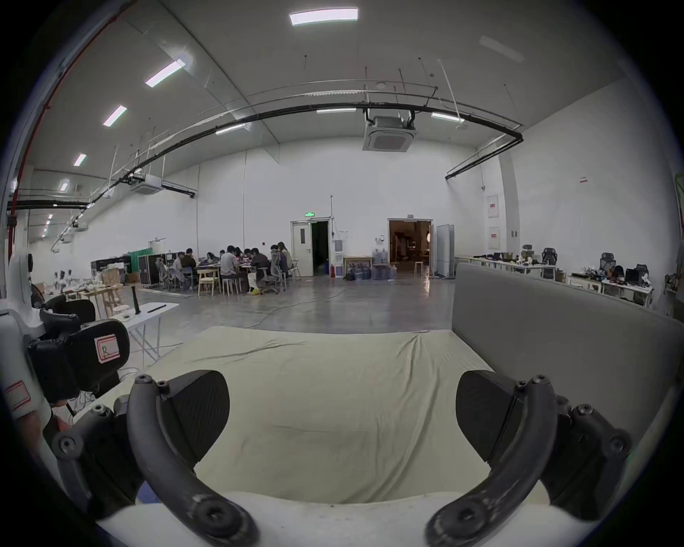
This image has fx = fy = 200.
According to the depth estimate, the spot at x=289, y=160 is 6.8 m from the camera.
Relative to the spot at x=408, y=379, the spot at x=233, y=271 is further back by 3.8 m.
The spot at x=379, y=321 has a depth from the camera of 3.0 m.
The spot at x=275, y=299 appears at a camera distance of 4.3 m.
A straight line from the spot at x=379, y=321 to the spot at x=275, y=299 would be 2.5 m long.
